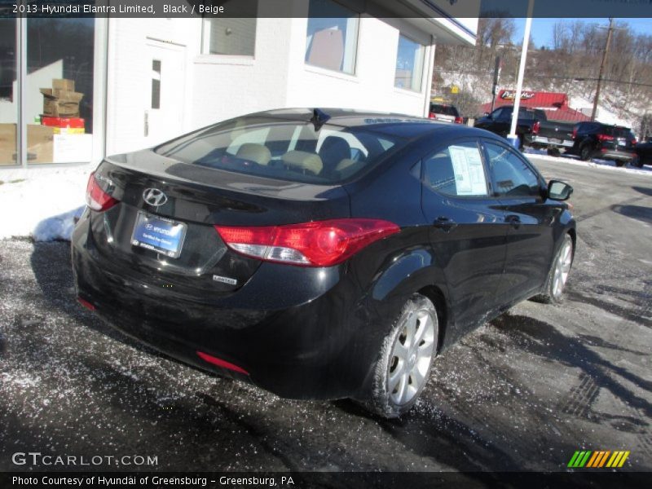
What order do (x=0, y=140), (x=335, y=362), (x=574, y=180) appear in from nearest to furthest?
(x=335, y=362) → (x=0, y=140) → (x=574, y=180)

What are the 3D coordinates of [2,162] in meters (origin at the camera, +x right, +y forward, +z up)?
(-4.58, 8.62, 1.16)

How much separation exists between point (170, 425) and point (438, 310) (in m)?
1.61

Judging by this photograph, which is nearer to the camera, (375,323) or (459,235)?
(375,323)

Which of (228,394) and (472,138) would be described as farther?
(472,138)

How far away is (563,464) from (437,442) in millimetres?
624

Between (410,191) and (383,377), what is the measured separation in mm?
977

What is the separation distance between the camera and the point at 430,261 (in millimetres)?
3240

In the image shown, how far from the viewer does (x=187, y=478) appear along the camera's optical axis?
8.59 ft

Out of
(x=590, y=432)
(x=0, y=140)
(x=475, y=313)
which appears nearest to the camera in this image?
(x=590, y=432)

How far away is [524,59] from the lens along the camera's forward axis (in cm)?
1761

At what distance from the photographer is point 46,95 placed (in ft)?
30.1

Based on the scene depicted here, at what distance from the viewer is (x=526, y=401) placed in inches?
144

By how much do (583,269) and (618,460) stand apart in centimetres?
458

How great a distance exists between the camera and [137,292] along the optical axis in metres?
2.93

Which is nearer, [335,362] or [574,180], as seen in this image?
[335,362]

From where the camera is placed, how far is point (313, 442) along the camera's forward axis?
2980 millimetres

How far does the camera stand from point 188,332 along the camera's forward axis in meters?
2.81

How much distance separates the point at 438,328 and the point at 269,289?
129 centimetres

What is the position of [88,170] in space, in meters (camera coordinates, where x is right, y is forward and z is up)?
(-3.59, 9.20, 1.12)

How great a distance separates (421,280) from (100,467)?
5.74 feet

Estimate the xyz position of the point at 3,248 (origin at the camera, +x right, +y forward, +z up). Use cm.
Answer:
(-297, 561, -4)

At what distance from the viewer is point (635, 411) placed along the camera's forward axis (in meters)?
3.69
